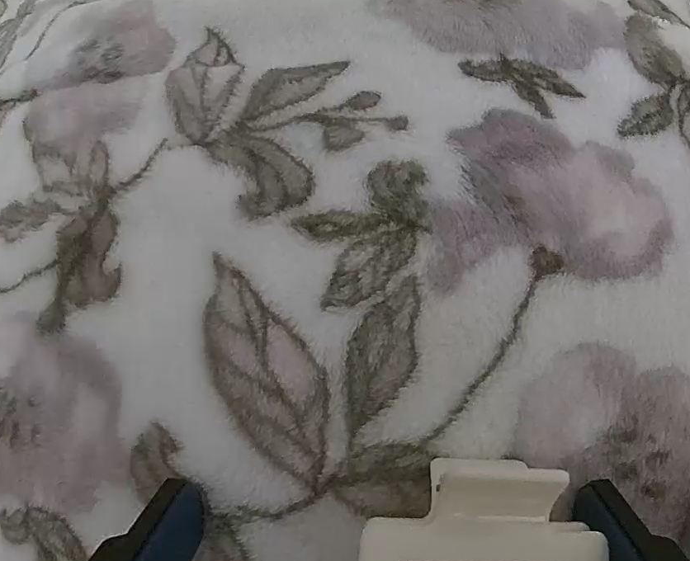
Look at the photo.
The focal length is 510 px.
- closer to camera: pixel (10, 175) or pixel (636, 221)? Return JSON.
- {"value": "pixel (636, 221)"}
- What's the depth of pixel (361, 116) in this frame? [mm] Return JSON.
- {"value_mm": 139}
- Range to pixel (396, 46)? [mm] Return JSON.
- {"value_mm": 145}
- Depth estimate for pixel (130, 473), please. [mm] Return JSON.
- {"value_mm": 116}
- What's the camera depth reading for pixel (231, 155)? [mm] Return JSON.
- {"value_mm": 140}
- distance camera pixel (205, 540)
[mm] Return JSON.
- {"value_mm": 109}
